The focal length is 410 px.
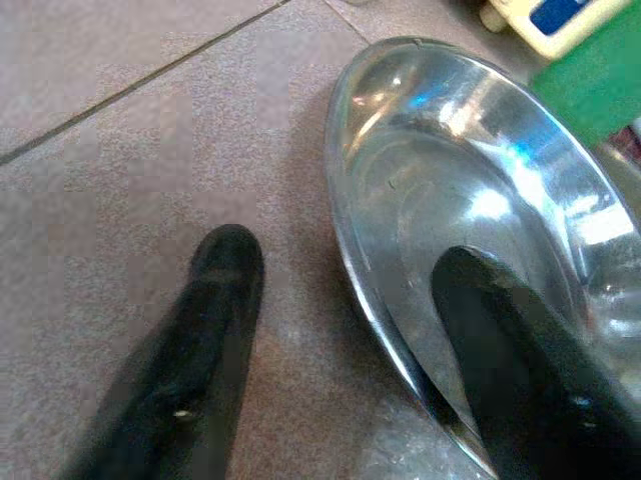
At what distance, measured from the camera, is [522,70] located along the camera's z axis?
25.6 cm

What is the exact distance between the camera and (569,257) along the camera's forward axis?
18.1 cm

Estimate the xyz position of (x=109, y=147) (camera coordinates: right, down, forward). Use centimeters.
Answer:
(-5.8, -2.6, 11.1)

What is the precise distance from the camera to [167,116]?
0.406 ft

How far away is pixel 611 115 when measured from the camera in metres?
0.233

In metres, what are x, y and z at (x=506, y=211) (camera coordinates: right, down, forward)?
(0.085, -0.013, 0.182)

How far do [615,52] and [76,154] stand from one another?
261mm

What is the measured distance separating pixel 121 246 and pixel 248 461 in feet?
0.196

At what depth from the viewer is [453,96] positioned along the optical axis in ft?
0.568

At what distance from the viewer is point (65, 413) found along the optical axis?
8.1 centimetres

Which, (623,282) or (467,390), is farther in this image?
(623,282)

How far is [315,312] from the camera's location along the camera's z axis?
114 mm

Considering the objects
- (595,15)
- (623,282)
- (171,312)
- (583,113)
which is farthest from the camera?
(583,113)

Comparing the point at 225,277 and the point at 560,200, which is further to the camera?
the point at 560,200

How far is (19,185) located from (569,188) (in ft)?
0.685

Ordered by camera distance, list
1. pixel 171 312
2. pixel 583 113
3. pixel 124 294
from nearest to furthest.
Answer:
1. pixel 171 312
2. pixel 124 294
3. pixel 583 113

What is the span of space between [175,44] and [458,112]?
0.387 ft

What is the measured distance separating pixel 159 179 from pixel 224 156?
0.022 m

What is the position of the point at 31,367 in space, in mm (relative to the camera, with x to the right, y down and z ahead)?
(-58, 26, 82)

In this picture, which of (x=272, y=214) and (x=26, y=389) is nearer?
(x=26, y=389)

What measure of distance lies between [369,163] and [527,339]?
99 mm

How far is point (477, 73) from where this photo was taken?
0.172 m

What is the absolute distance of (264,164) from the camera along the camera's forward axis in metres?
0.133
